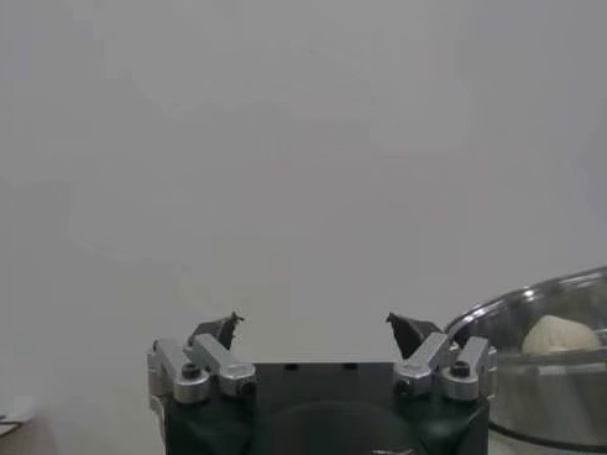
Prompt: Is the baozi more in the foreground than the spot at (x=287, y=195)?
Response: Yep

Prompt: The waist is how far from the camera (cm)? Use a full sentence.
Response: I don't see the waist anywhere in the frame.

